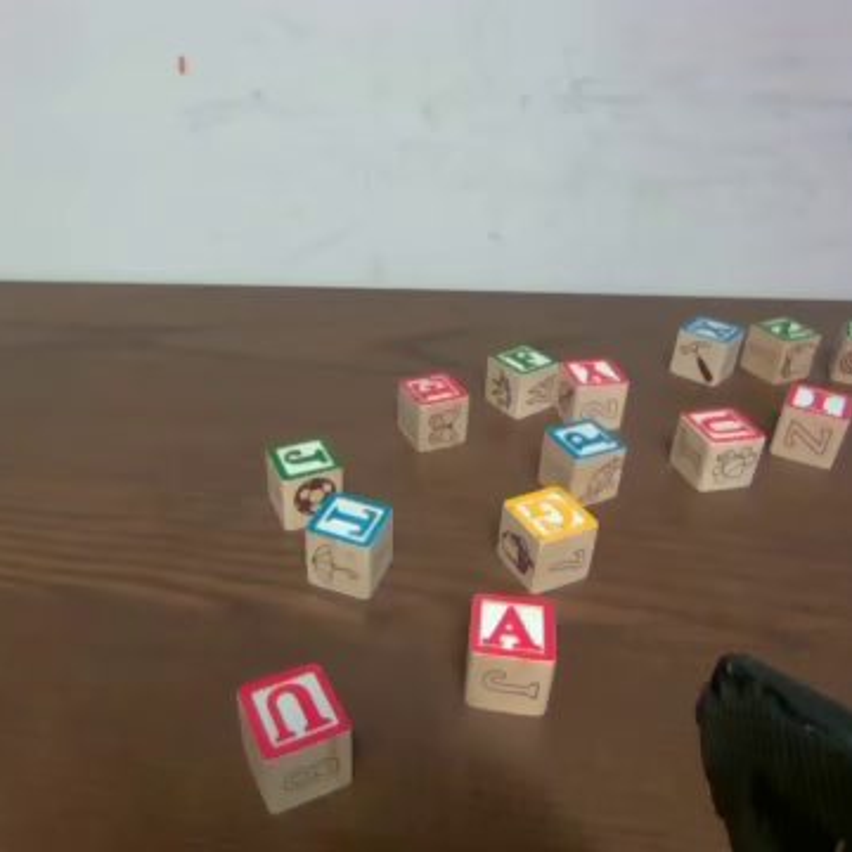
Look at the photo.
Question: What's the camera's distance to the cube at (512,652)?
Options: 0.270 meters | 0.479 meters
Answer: 0.270 meters

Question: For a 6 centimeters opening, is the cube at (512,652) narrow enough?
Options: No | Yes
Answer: Yes

